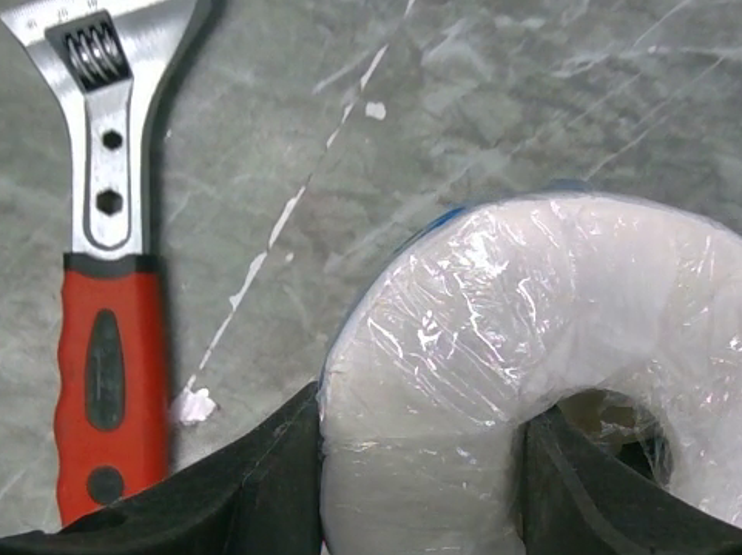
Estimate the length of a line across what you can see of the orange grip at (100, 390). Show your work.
Physical size ≈ 3.4 cm
Edge pixels: (60, 390), (165, 390)
Size in pixels = 165 - 60 = 105 px
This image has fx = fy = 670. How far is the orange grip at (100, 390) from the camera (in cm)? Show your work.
Distance = focal length × physical size / size in pixels = 670 × 3.4 / 105 = 21.7 cm
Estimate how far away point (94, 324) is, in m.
0.223
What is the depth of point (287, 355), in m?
0.246
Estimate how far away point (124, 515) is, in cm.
7.7
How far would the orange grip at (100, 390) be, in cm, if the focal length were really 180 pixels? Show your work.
Distance = focal length × physical size / size in pixels = 180 × 3.4 / 105 = 5.8 cm
